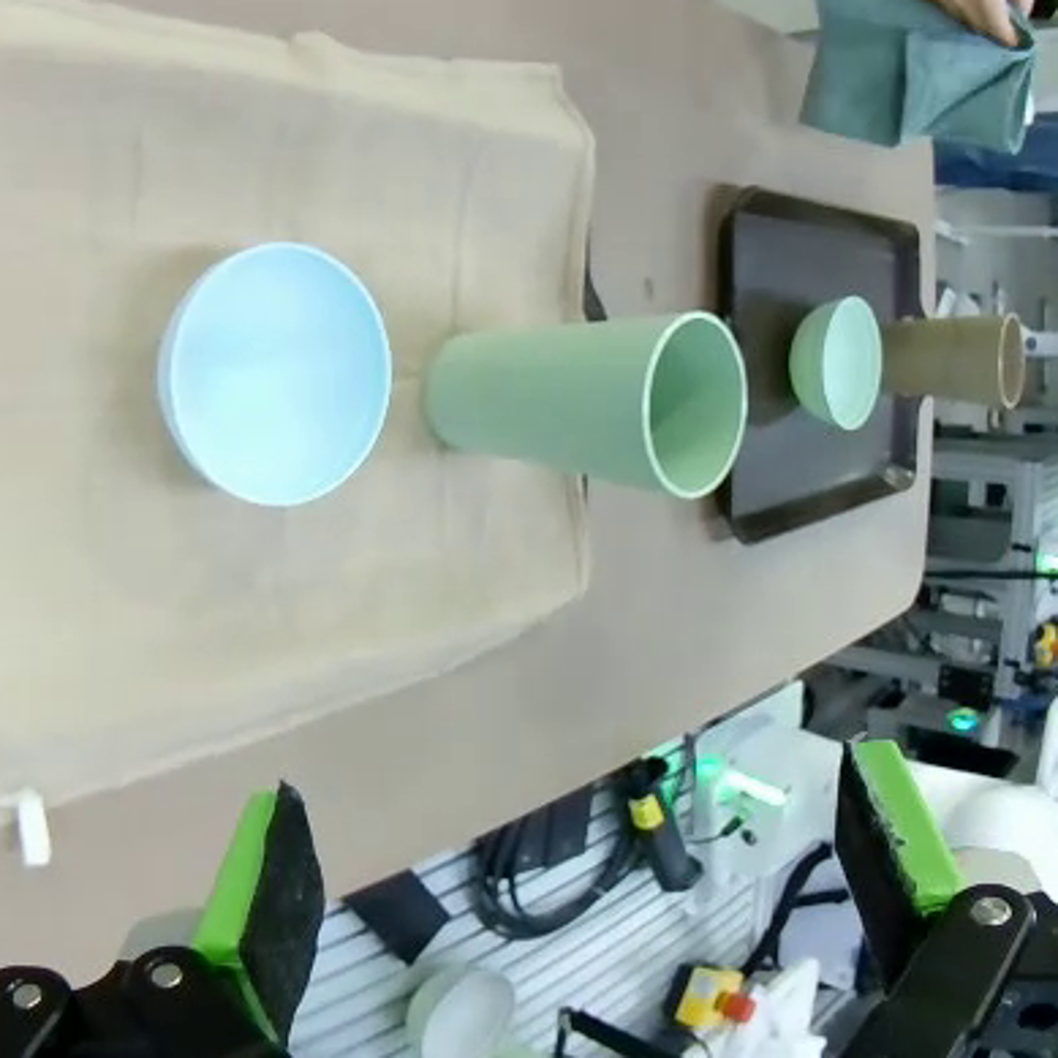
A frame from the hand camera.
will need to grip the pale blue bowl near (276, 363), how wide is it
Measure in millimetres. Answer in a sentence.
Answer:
From the image, the width of the pale blue bowl near (276, 363) is estimated at 109 mm.
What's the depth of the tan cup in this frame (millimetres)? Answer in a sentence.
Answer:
The tan cup lies at roughly 817 mm from the camera.
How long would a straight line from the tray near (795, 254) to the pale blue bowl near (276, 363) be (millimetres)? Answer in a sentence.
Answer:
Between the tray near (795, 254) and the pale blue bowl near (276, 363), the distance is 526 mm.
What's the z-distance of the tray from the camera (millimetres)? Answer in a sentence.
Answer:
In camera coordinates, the tray has a depth of 814 mm.
